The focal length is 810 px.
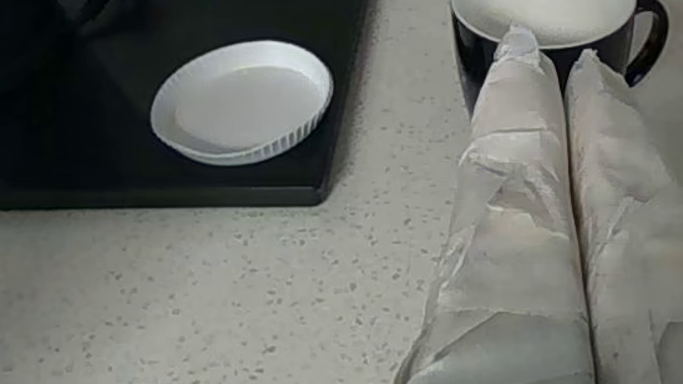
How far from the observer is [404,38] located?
1.709 ft

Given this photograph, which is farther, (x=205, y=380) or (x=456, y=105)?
(x=456, y=105)

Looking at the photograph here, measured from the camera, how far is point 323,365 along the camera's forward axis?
1.194 ft

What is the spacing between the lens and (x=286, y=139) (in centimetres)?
45.2

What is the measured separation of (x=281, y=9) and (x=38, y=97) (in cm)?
15.8

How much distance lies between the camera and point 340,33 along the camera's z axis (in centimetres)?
53.1

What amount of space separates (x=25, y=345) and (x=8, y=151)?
0.138 m

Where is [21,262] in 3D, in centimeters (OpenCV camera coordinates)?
(-15.3, 3.3, 43.2)

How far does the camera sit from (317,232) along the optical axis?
0.419 m

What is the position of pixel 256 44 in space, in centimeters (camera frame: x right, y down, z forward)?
(-5.1, -9.1, 51.0)

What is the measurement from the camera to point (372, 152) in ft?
1.485

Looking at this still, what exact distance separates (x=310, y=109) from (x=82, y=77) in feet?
0.497

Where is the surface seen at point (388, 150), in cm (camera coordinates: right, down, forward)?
(2.7, -2.3, 45.2)

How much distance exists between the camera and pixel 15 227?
0.449 meters

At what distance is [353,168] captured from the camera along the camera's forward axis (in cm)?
44.6

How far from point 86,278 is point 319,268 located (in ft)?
0.368

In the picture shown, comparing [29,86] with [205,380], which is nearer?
[205,380]

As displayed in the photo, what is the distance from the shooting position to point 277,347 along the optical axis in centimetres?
37.4

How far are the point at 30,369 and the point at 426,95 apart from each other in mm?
246

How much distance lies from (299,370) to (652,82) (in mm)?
264
